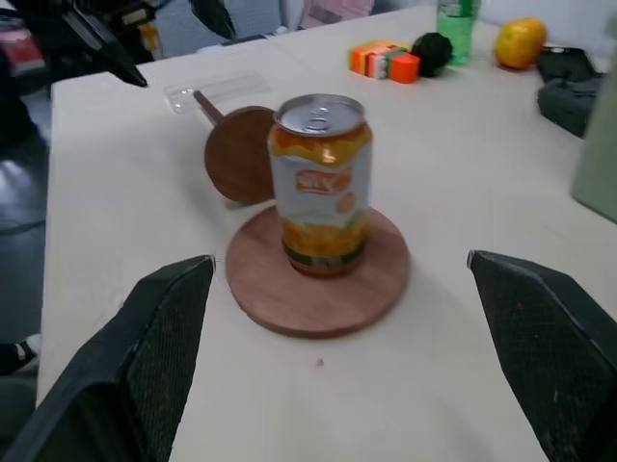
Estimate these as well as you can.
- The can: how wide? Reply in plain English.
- It's about 6.0 centimeters across.
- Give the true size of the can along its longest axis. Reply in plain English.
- 12.2 centimeters, roughly.
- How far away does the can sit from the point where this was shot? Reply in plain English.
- Depth: 21.3 centimeters.
